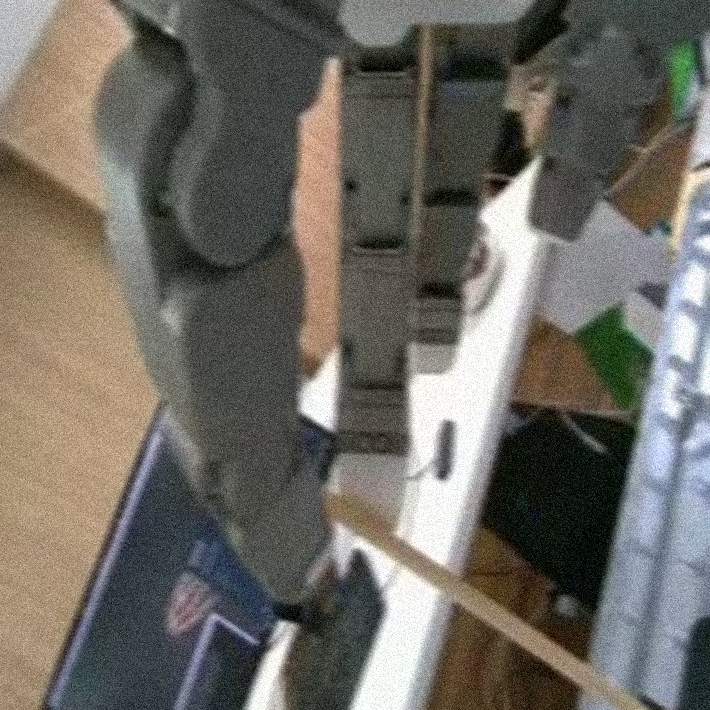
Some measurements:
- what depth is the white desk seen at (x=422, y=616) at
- 0.50 metres
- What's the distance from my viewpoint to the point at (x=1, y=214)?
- 2.30 metres
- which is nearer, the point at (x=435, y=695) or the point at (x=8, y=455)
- the point at (x=435, y=695)
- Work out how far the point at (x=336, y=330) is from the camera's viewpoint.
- 2.42 metres
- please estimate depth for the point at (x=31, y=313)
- 2.30 metres
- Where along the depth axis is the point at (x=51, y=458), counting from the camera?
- 2.25 metres
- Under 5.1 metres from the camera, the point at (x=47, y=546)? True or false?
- true
